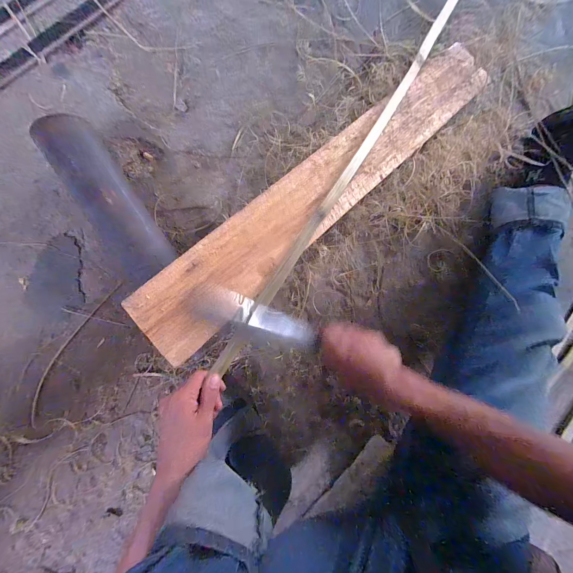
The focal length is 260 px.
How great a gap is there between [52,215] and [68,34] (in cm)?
33.6

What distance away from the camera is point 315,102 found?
53.1cm

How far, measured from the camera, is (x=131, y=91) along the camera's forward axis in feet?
1.651

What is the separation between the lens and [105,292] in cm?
46.1

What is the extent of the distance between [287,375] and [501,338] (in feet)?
1.242

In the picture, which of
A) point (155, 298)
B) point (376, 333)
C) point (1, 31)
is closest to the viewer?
point (155, 298)

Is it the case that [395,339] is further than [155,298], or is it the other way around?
[395,339]

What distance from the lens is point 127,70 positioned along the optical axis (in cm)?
50.7

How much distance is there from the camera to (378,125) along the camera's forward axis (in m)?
0.479

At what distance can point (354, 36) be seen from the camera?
1.833 ft

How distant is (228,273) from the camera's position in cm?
38.5

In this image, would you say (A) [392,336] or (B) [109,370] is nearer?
(B) [109,370]

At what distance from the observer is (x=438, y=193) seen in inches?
21.26

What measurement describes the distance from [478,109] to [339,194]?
38.2 centimetres

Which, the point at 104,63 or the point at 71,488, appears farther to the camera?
the point at 104,63

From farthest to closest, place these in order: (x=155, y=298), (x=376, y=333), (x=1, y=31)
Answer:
1. (x=1, y=31)
2. (x=376, y=333)
3. (x=155, y=298)

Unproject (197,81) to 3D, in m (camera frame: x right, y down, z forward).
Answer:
(-0.178, -0.410, 0.529)

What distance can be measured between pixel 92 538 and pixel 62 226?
1.702ft

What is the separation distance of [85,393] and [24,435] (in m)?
0.101

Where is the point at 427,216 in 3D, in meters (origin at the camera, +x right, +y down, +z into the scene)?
(0.287, -0.142, 0.540)

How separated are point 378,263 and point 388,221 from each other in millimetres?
85

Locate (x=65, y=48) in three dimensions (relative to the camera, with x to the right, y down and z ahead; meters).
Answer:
(-0.402, -0.432, 0.481)

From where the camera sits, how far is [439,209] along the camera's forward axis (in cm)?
55.1
